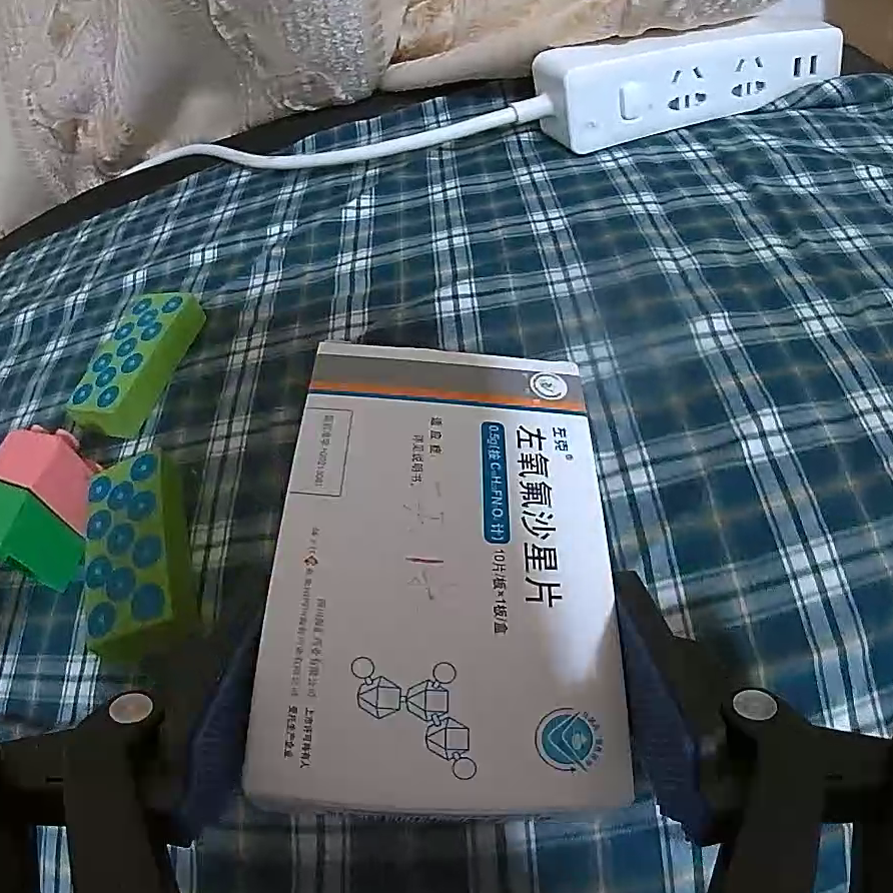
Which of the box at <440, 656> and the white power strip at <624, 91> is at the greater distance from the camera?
white power strip
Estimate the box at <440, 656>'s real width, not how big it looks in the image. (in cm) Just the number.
6.2
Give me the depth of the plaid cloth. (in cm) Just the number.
13.9
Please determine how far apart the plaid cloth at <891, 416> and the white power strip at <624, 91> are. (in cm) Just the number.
17.9
